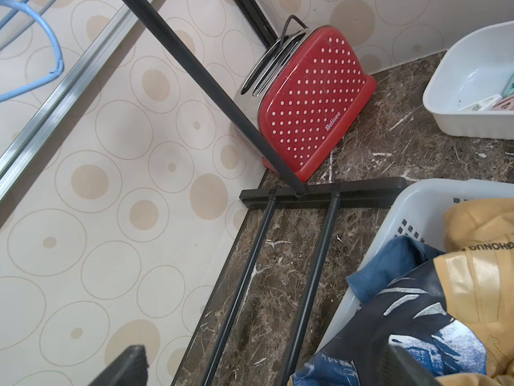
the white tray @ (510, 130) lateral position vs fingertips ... Right: 32.5 centimetres.
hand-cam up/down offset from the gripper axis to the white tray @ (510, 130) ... Up: 0.8 centimetres.
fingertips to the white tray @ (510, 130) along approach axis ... 29.9 centimetres.
